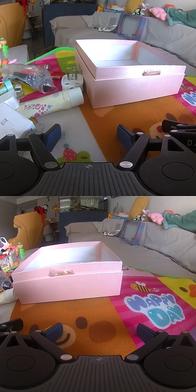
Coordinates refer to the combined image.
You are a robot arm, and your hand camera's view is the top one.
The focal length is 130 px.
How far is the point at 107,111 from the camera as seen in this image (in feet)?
0.637

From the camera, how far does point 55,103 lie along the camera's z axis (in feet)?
0.558

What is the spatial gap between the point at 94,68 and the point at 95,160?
0.114 metres

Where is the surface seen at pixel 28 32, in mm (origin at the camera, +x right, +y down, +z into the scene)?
(-2019, -1944, 2967)

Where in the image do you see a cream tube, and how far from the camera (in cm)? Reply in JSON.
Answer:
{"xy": [53, 102], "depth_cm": 17.0}

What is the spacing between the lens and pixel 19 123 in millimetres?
121

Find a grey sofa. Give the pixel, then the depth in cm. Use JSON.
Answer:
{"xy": [173, 40], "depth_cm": 81.0}

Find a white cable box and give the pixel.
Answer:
[2,127]

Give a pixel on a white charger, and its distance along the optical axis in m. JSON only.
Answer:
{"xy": [7, 99], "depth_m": 0.154}

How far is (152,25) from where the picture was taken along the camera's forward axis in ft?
3.104

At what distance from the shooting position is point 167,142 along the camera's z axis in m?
0.079

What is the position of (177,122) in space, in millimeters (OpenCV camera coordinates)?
(99, 30, 134)

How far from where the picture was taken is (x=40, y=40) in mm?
2765

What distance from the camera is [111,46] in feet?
1.117

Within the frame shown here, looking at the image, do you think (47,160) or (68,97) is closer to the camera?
(47,160)

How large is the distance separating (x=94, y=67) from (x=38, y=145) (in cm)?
12.0

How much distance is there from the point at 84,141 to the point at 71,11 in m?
2.225

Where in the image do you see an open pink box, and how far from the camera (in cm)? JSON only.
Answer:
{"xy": [135, 86], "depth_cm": 19.5}

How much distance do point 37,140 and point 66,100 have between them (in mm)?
98

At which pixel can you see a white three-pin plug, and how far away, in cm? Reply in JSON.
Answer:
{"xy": [72, 82], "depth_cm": 21.7}

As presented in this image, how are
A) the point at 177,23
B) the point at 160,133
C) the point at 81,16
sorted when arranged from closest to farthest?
1. the point at 160,133
2. the point at 177,23
3. the point at 81,16

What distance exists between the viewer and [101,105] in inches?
7.72
